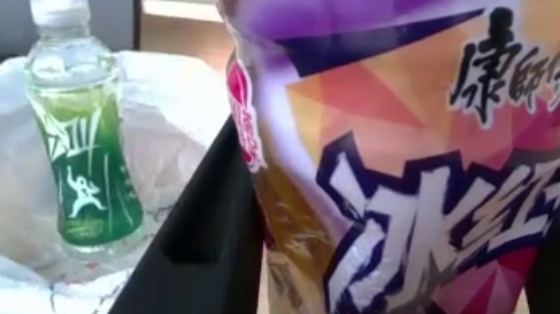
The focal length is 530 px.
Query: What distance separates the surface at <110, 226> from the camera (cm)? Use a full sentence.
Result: The estimated depth of the surface at <110, 226> from the camera is 49.2 centimetres.
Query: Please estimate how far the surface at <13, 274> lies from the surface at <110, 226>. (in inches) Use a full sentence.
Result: The direct distance between the surface at <13, 274> and the surface at <110, 226> works out to 3.1 inches.
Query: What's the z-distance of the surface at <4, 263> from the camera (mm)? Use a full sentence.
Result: In camera coordinates, the surface at <4, 263> has a depth of 468 millimetres.
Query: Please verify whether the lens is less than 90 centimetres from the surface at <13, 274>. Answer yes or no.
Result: yes
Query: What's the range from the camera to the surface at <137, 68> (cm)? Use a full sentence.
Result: From where the picture was taken, the surface at <137, 68> is about 55.4 centimetres away.
